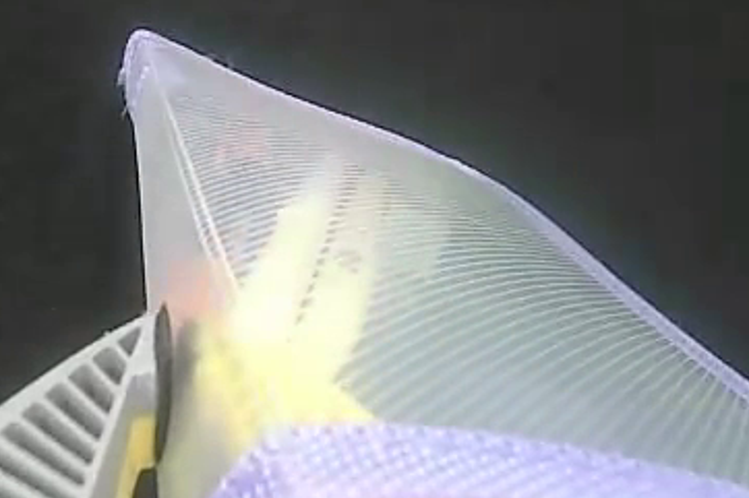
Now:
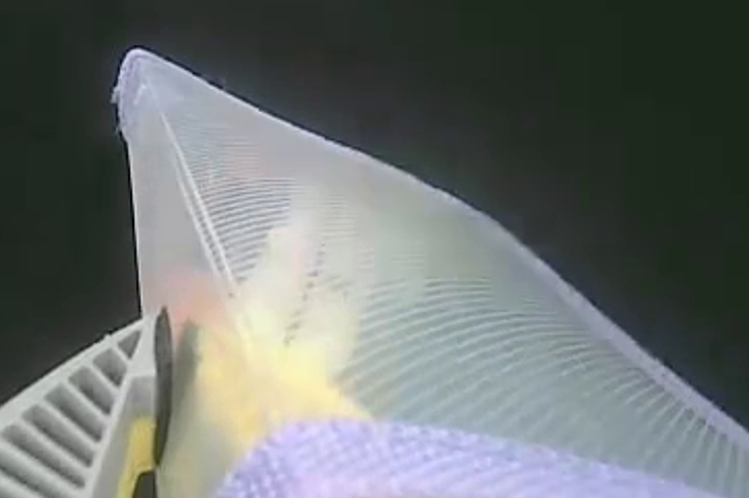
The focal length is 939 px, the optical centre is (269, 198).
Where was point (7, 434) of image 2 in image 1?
on the gripper
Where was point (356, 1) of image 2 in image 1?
out of view
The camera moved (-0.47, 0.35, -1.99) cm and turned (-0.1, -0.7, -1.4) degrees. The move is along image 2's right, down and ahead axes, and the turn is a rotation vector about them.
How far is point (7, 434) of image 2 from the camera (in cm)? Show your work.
Match in image 1: it moves with the camera, so can't triangulate
Depth ≈ 10.2 cm
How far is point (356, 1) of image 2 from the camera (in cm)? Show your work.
Match in image 1: out of view, so can't triangulate
Depth ≈ 33.3 cm
